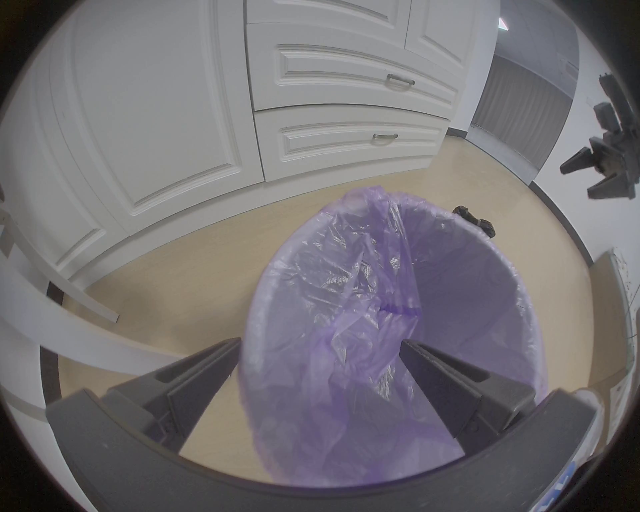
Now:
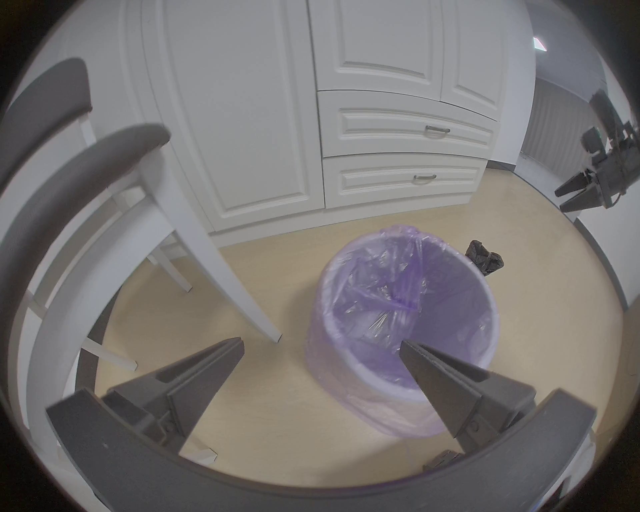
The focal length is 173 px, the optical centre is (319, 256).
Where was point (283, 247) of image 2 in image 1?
[217, 241]
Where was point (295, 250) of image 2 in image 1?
[234, 242]
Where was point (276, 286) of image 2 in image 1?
[214, 296]
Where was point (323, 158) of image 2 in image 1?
[255, 112]
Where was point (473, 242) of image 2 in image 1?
[458, 208]
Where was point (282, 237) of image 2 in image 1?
[215, 227]
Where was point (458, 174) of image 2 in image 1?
[420, 135]
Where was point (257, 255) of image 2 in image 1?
[187, 257]
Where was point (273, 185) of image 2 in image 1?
[190, 158]
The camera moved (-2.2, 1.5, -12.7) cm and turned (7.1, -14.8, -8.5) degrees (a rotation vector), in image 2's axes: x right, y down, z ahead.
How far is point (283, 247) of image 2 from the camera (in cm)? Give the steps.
Same point in image 1: (217, 241)
Lens distortion: too large to triangulate
Depth ≈ 60.3 cm
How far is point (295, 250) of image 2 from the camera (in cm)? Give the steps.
Same point in image 1: (234, 242)
Lens distortion: small
Without the rotation = (234, 242) rotated by (-7.1, 14.8, 8.5) degrees = (286, 256)
Shift in x = 286 − 295 = -9 px, too small to triangulate
Depth ≈ 58.9 cm
